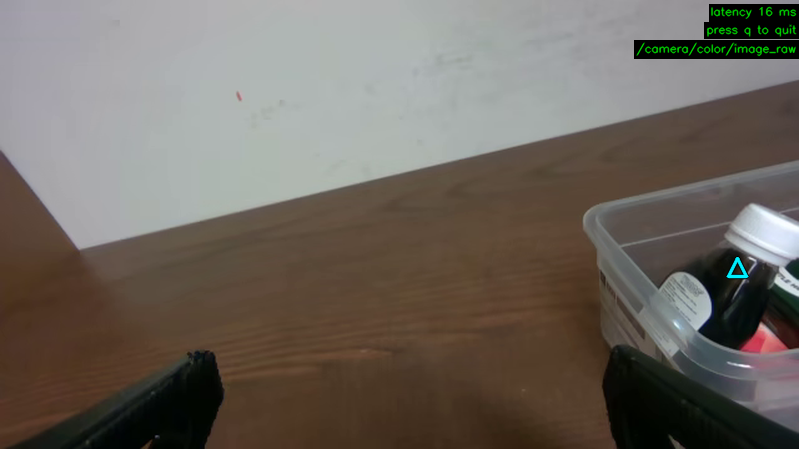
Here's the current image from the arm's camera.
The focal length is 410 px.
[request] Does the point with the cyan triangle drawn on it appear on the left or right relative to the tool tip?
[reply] right
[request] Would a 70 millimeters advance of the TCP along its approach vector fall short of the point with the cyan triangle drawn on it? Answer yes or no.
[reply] Yes.
